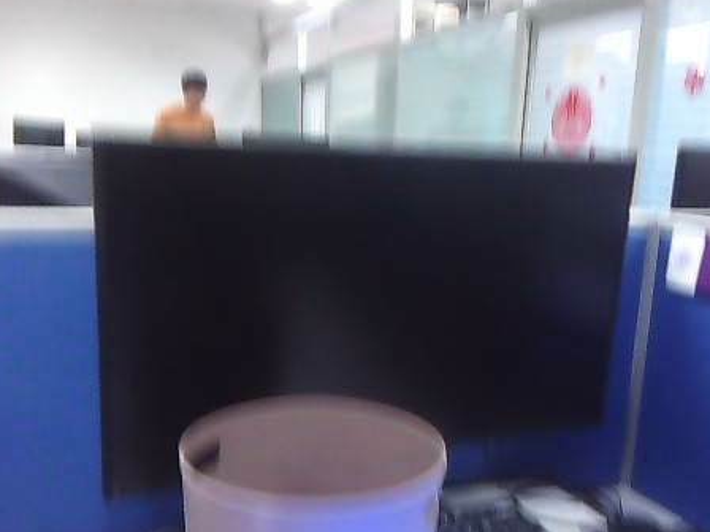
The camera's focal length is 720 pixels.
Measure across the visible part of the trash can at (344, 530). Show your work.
Physical size ~ 17.6 cm
Opposite edges: (186, 530), (435, 530)
Apparent size = 435 - 186 = 249 px
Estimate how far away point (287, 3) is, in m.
6.08
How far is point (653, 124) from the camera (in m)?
2.20
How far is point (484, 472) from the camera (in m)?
1.08
